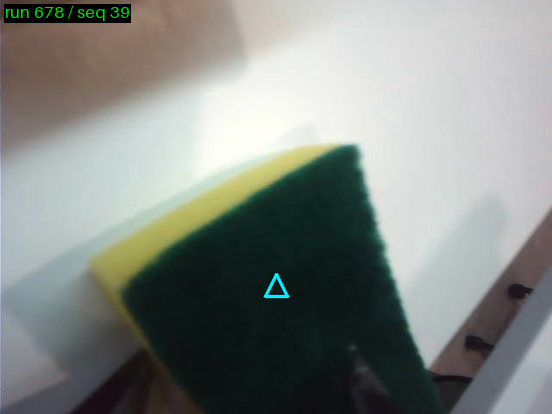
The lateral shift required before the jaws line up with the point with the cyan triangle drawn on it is 7 millimetres right.
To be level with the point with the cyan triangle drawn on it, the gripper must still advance 17 millimetres.
